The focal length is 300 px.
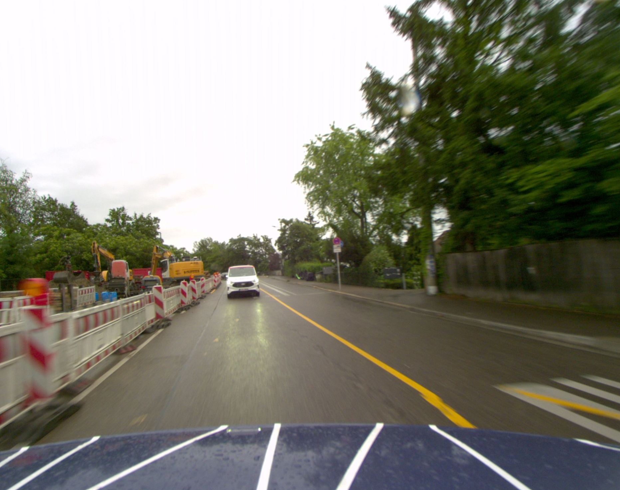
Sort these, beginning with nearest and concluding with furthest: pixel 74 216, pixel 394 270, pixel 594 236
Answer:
pixel 594 236 → pixel 394 270 → pixel 74 216

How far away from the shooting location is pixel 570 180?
6.98 meters

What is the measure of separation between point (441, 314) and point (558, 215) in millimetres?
3600

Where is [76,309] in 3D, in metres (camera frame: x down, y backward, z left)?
(3.31, -14.16, 12.06)

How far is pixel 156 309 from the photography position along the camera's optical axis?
863 cm

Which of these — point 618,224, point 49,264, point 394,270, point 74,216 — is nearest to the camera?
point 618,224

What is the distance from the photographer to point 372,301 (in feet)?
42.7

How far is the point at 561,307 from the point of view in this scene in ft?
26.9

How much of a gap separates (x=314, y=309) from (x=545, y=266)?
7123mm

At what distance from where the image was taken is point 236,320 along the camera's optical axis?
33.2 feet

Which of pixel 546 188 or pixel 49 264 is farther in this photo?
pixel 49 264

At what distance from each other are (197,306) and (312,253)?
28231 mm

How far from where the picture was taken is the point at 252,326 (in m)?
8.87

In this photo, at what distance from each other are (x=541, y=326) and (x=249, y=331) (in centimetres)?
688

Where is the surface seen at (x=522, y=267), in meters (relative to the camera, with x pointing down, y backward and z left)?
(0.68, -9.22, -5.91)

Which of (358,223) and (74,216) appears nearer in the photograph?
(358,223)

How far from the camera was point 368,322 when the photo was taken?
879cm

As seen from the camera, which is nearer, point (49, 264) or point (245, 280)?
point (245, 280)

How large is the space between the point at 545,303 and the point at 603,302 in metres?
1.29

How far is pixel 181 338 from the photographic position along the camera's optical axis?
746 cm

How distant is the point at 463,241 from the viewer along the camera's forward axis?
1155 cm

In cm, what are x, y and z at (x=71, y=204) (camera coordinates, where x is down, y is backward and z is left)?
(-528, -3690, 3126)

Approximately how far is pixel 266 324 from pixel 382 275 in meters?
11.4
